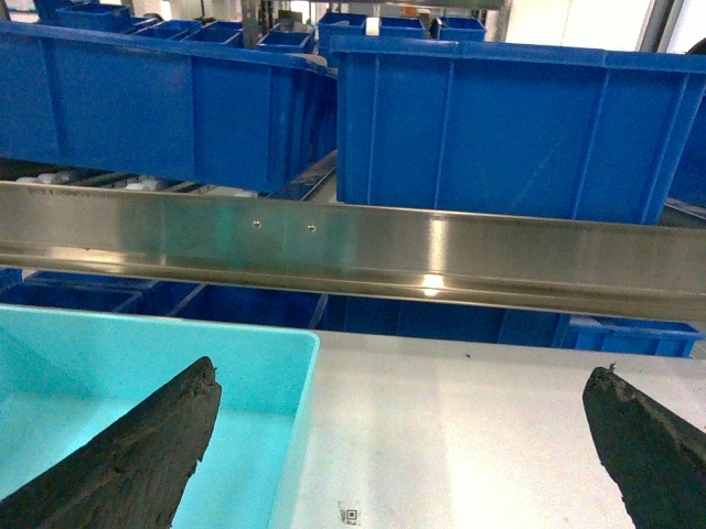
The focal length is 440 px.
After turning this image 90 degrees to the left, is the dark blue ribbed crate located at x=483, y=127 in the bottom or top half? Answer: top
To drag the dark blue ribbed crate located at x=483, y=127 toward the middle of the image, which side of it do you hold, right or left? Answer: left
